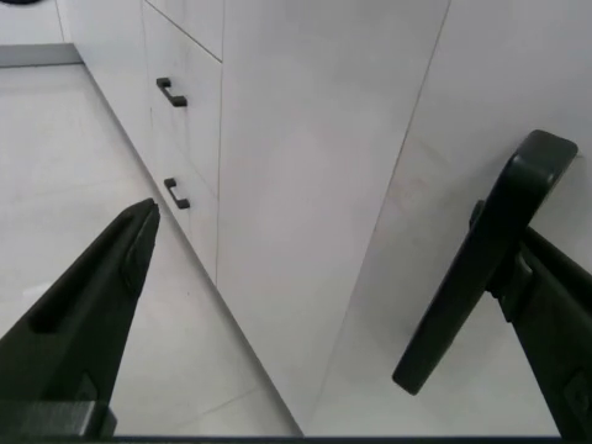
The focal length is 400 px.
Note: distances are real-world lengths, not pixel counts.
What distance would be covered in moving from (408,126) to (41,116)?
1475 mm

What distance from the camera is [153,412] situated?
2.244 ft

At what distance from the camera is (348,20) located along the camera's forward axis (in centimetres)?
34.7

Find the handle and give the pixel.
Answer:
[476, 271]

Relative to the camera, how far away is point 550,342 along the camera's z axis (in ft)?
0.28

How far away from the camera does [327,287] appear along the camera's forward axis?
462mm

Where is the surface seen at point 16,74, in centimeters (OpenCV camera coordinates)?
(-114.5, -60.5, 161.4)

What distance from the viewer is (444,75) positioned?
0.28m

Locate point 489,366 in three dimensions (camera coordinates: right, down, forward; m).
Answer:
(0.137, 0.103, 0.287)

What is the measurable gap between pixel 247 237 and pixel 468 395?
41.5cm

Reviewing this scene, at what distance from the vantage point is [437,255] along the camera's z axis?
1.016ft

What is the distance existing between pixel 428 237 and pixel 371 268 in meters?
0.08

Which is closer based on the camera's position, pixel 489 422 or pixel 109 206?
pixel 489 422

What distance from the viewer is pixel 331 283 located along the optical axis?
1.481 ft

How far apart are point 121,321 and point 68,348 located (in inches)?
0.90

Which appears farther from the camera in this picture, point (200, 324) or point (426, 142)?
point (200, 324)

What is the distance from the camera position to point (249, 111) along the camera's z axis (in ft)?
1.81
